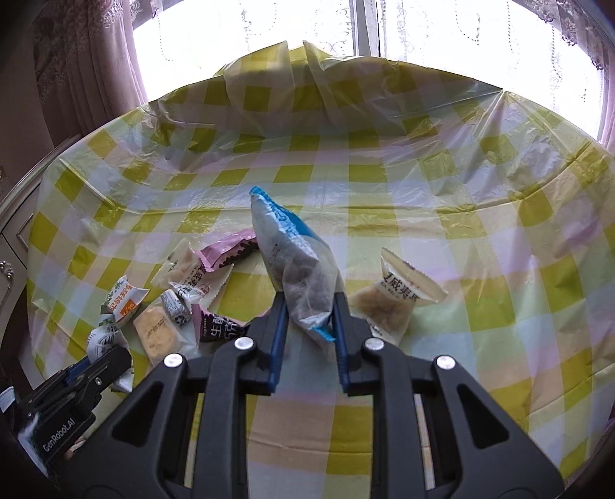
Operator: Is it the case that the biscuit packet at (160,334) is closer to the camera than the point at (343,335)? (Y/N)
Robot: N
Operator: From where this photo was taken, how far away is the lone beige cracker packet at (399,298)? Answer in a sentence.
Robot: The lone beige cracker packet at (399,298) appears at a camera distance of 158 millimeters.
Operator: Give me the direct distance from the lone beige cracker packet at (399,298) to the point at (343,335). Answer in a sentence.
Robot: As the crow flies, the lone beige cracker packet at (399,298) to the point at (343,335) is 89 millimeters.
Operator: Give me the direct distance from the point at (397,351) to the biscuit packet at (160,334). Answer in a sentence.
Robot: The vector from the point at (397,351) to the biscuit packet at (160,334) has a length of 191 millimeters.
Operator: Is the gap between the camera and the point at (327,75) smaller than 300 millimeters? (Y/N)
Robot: N
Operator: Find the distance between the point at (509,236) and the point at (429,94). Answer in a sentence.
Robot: Taking depth into account, the point at (509,236) and the point at (429,94) are 305 millimeters apart.
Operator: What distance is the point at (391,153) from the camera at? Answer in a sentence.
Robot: The distance between the lens and the point at (391,153) is 363 millimeters.
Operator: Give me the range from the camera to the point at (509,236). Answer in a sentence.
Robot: From the viewpoint of this photo, the point at (509,236) is 202 millimeters away.
